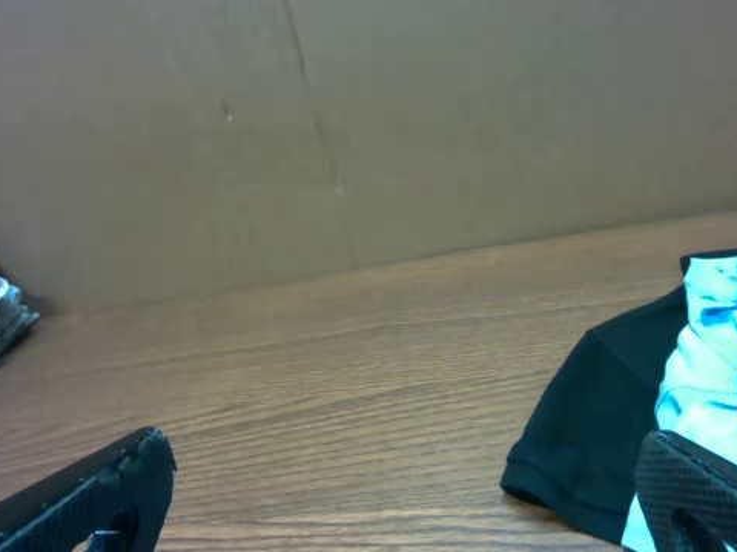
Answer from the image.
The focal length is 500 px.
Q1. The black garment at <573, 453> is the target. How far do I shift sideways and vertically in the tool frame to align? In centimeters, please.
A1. The in-plane displacement from the gripper axis to the black garment at <573, 453> amounts to 10.4 centimeters right and 15.8 centimeters down.

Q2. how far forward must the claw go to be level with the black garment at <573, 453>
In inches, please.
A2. Something like 6.4 inches.

